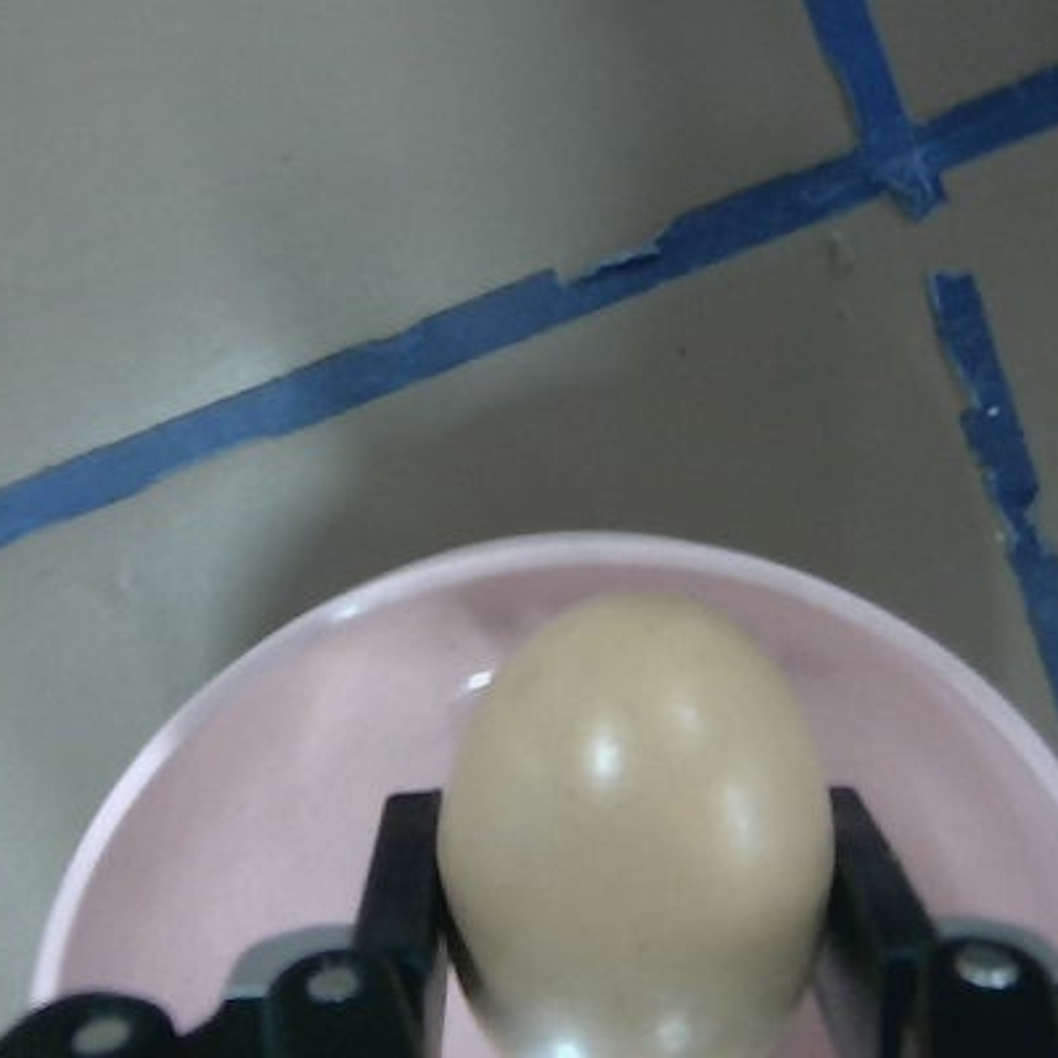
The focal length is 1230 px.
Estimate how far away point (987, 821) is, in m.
0.192
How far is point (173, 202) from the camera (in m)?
0.212
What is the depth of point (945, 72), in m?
0.211
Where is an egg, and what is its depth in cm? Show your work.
Pixel: (636, 821)
Edge pixels: (440, 825), (829, 825)
Size in pixels = 829 − 440 = 389 px
True size ≈ 4.4 cm
Distance = focal length × true size / size in pixels = 1230 × 4.4 / 389 = 13.9 cm
